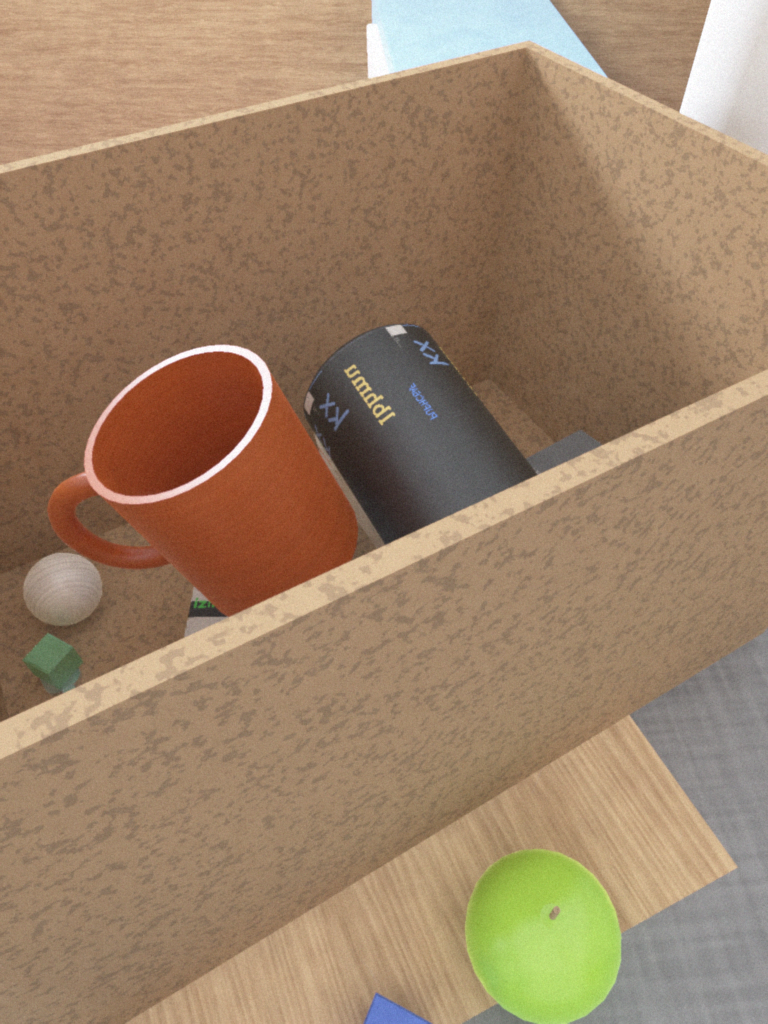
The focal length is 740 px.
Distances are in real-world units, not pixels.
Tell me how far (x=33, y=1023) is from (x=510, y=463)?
10.29 inches

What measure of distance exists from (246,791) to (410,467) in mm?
148

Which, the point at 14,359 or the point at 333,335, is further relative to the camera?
the point at 333,335

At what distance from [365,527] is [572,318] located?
6.82 inches

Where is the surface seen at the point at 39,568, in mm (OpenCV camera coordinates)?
(-183, 30, 391)

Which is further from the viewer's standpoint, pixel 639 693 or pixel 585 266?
pixel 585 266

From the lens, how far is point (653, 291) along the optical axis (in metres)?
0.367

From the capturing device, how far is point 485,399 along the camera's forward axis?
529 mm

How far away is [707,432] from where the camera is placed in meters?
0.199

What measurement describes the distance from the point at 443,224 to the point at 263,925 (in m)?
0.369

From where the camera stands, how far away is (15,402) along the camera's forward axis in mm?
368

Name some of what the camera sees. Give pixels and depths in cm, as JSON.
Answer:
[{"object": "ball", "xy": [62, 589], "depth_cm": 38.6}, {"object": "can", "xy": [408, 431], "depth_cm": 30.9}]

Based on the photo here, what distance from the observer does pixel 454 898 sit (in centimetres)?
32.2

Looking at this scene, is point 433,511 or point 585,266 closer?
point 433,511

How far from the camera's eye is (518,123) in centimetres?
40.6

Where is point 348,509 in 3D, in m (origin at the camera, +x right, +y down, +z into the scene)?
(-0.015, -0.001, 0.309)

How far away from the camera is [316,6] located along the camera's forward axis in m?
2.150

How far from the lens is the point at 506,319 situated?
1.616 ft
